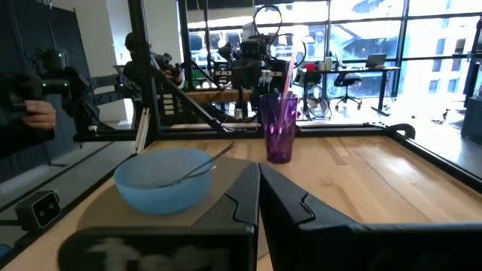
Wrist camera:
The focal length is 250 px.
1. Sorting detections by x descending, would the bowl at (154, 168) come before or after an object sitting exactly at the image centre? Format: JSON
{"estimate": "after"}
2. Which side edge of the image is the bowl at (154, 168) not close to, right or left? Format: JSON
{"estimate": "right"}
